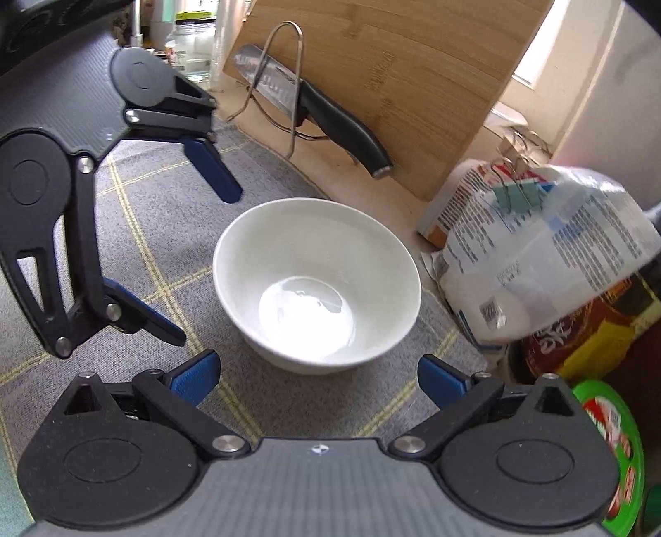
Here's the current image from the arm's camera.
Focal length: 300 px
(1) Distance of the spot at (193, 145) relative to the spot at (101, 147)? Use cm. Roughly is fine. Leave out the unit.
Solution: 7
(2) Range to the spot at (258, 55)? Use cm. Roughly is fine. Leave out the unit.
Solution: 29
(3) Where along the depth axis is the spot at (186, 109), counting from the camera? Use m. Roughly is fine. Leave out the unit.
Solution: 0.15
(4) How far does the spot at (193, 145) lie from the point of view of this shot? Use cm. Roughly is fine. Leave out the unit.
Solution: 16
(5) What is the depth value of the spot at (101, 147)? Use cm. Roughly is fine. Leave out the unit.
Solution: 10
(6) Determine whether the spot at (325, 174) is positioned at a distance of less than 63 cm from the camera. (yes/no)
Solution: Yes
